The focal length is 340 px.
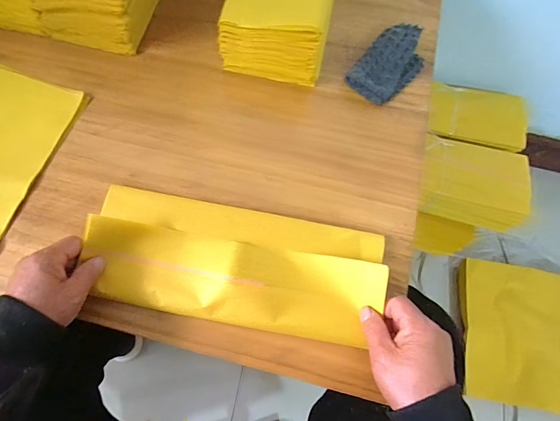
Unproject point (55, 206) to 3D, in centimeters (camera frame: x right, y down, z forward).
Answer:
(-26.3, -0.4, 37.0)

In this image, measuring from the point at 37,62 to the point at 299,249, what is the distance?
430 mm

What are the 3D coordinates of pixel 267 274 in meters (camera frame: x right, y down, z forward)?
(-0.015, 0.067, 0.343)

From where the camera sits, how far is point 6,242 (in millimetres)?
348

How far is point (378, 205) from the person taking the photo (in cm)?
41.4

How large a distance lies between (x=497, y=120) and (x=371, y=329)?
66.8 cm

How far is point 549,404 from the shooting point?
780 mm

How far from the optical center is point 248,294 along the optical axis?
0.333 meters

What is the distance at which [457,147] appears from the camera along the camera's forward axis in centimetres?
68.6

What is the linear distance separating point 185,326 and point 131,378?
1.592 ft

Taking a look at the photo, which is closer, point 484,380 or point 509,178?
point 509,178

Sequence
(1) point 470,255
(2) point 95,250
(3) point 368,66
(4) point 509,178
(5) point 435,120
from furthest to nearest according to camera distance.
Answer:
(1) point 470,255, (5) point 435,120, (4) point 509,178, (3) point 368,66, (2) point 95,250

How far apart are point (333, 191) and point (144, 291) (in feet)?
0.804

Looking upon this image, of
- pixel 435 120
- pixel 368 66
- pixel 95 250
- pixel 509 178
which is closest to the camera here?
pixel 95 250

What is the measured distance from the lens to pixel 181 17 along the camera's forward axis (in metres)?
0.495

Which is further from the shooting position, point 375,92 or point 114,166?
point 375,92

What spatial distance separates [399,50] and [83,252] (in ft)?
1.486

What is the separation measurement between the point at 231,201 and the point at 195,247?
7.5cm

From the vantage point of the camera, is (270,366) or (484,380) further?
(484,380)

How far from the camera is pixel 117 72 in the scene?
1.487 feet

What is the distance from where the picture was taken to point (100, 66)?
455 millimetres

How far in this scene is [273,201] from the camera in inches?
16.16

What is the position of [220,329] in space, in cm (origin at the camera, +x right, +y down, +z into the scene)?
(-6.3, 12.6, 34.1)
